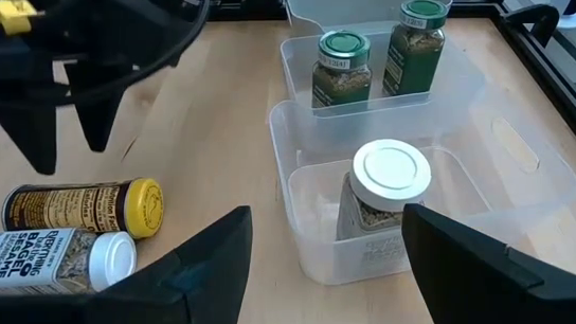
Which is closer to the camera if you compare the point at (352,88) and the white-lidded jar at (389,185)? white-lidded jar at (389,185)
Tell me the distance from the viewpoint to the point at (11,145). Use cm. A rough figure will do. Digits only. 39
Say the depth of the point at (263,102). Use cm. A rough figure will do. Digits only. 42
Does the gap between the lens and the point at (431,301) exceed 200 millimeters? no
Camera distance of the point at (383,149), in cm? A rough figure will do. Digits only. 21
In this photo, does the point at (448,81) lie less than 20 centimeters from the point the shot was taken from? no
